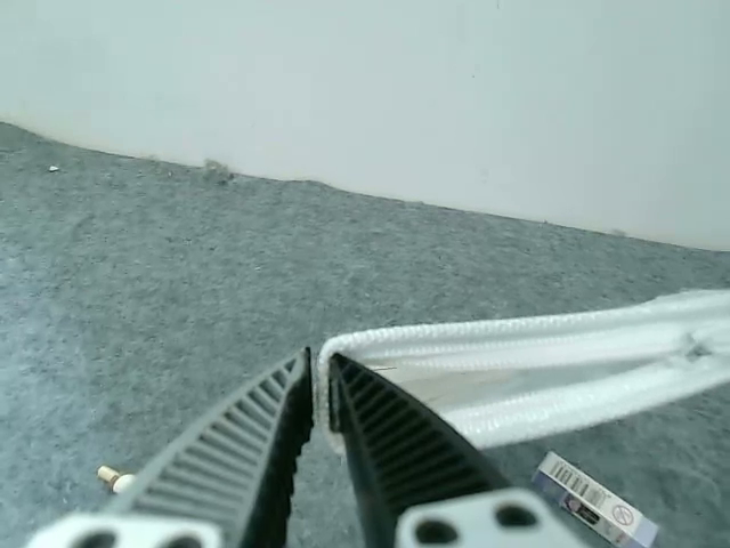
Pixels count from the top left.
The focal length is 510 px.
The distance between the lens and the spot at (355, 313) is 33.7cm.
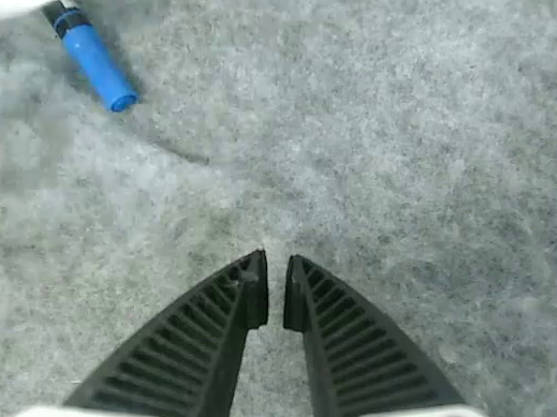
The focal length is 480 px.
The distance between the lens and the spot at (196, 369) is 9.0cm.
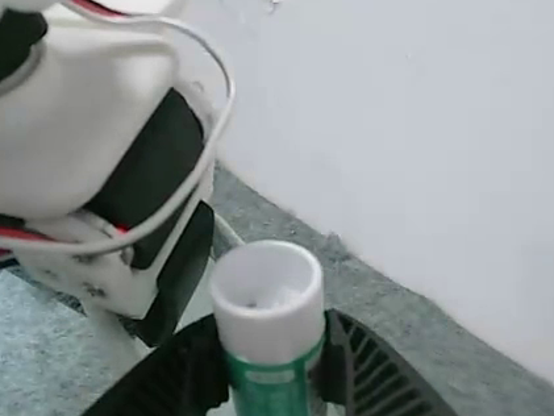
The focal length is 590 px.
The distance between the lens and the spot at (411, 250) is 47.1cm.
